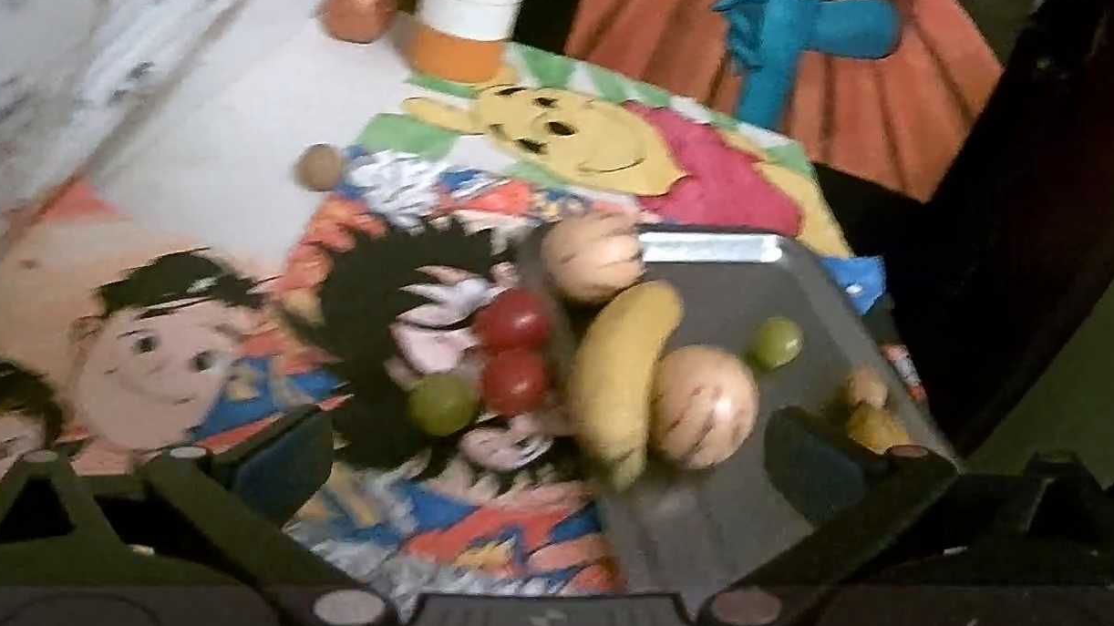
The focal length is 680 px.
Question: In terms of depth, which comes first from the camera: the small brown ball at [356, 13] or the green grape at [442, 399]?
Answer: Looks like the green grape.

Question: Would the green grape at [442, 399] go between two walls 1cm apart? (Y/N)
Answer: N

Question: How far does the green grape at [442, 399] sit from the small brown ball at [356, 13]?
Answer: Roughly 40.0cm in a straight line.

